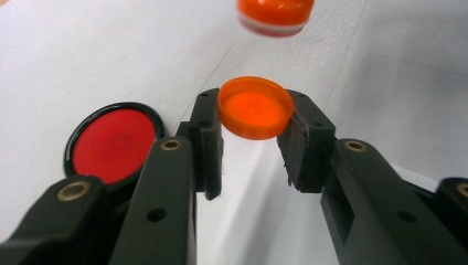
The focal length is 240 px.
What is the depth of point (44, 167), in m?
0.168
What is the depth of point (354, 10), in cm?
22.1
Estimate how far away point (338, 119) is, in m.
0.164
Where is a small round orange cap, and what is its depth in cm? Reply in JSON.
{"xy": [255, 106], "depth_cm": 8.8}
